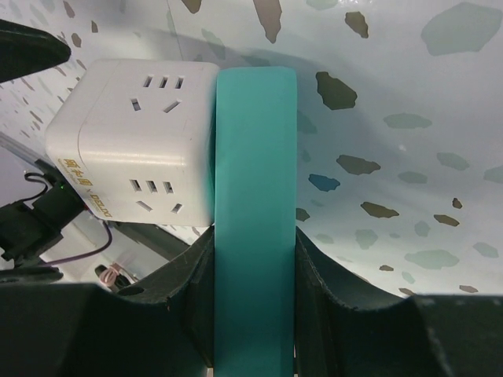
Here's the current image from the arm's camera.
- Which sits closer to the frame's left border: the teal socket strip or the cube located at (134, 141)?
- the cube
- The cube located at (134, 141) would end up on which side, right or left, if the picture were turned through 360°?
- left
